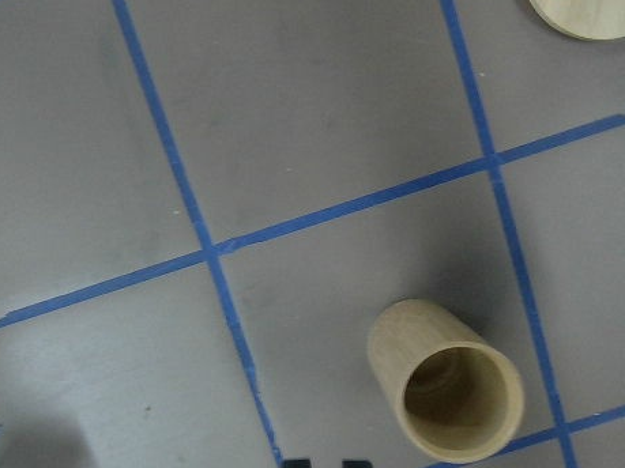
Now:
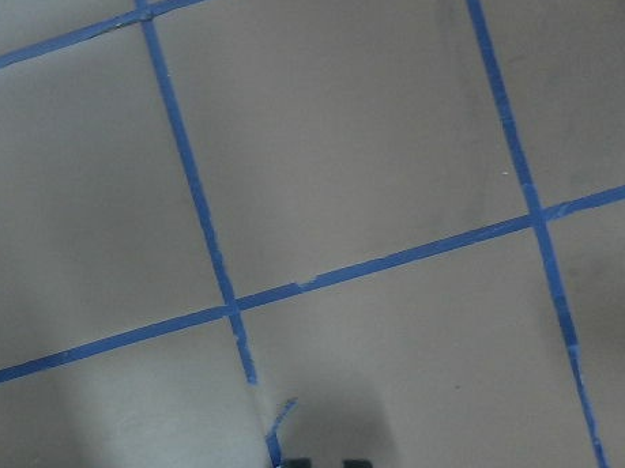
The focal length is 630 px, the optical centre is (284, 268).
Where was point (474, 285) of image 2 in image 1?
[155, 316]
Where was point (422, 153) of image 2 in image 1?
[97, 194]
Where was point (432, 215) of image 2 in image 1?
[111, 253]
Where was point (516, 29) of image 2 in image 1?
[178, 70]
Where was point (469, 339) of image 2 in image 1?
[154, 365]
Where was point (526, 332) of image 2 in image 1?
[205, 357]
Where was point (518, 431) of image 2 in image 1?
[204, 445]
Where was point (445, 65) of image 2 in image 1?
[113, 108]
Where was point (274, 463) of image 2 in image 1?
out of view
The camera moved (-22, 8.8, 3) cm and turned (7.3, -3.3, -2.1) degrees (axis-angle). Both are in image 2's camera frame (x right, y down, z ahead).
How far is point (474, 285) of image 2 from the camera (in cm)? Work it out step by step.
Same point in image 1: (155, 316)
Lens distortion: small
Without the rotation = (155, 316) rotated by (-7.3, 3.3, 2.1) degrees = (187, 393)
Shift in x = 187 - 474 = -287 px
Pixels from centre = 187 - 284 = -97 px
Depth = (focal length * move right - pixels from centre * move ahead) / shift = (630 * (-22) - (-97) * 3) / (-287) = (-13860 - (-291)) / (-287) = -13569 / (-287) = 47.3 cm
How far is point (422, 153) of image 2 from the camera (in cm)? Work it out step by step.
Same point in image 1: (97, 194)
Lens distortion: small
Without the rotation = (97, 194) rotated by (-7.3, 3.3, 2.1) degrees = (138, 269)
Shift in x = 138 - 422 = -284 px
Pixels from centre = 138 - 284 = -146 px
Depth = (focal length * move right - pixels from centre * move ahead) / shift = (630 * (-22) - (-146) * 3) / (-284) = (-13860 - (-438)) / (-284) = -13422 / (-284) = 47.3 cm
